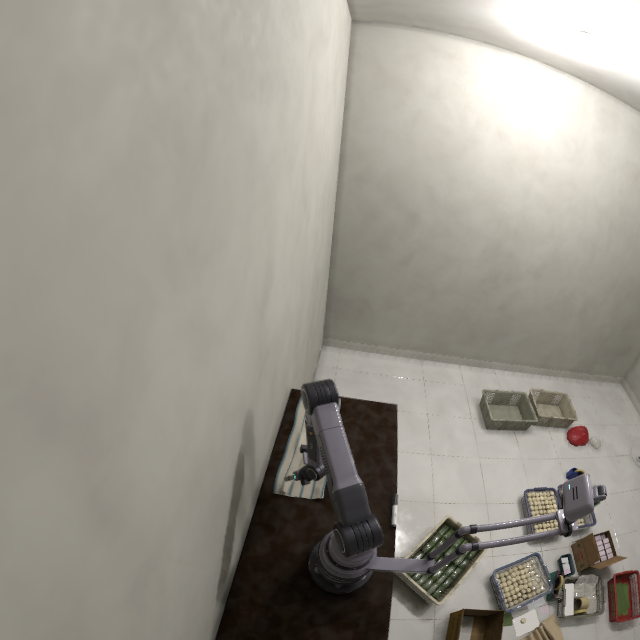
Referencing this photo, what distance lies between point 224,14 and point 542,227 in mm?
2709

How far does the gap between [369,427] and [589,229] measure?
8.273 ft

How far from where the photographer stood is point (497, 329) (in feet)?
9.084

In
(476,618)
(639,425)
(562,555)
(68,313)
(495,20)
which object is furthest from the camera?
(639,425)

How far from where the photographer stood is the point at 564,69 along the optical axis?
1403 mm

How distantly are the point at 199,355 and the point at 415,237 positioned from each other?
7.453 ft

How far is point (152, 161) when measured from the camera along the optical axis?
29.2cm

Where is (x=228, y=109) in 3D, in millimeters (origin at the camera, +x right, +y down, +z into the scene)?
(-143, -329, 429)

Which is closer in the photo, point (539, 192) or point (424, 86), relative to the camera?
point (424, 86)

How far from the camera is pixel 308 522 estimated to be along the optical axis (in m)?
0.984

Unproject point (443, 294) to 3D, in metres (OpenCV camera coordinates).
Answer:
(1.054, -0.218, 2.676)

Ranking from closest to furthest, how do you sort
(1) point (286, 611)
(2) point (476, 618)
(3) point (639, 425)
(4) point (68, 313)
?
(4) point (68, 313) < (1) point (286, 611) < (2) point (476, 618) < (3) point (639, 425)

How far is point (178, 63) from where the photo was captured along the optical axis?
0.273 metres

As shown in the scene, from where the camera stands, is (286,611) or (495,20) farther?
(495,20)

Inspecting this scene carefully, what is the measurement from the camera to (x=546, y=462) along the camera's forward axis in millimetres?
2067

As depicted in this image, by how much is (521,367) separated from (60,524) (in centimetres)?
361.3

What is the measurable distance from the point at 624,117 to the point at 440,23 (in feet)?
5.619

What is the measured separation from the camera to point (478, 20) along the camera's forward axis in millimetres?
1168

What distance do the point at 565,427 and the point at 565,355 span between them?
32.58 inches

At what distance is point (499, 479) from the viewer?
1.981 metres

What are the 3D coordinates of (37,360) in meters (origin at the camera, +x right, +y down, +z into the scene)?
(-0.217, 0.031, 0.187)

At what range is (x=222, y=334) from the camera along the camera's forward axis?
1.944 ft
